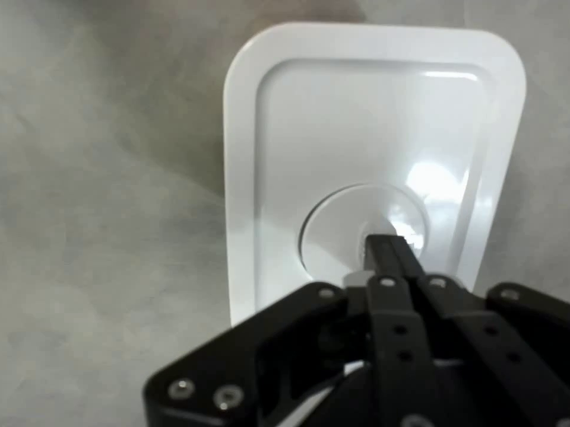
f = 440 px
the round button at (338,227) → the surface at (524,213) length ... 10.1 inches
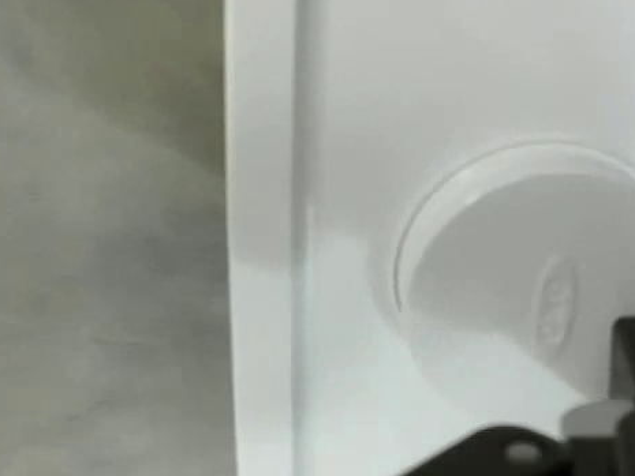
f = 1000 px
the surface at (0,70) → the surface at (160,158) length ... 2.1 inches
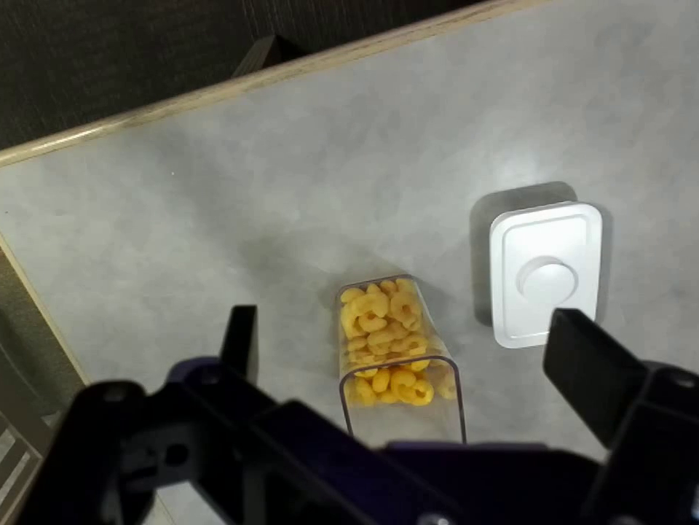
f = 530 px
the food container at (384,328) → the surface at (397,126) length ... 8.1 inches
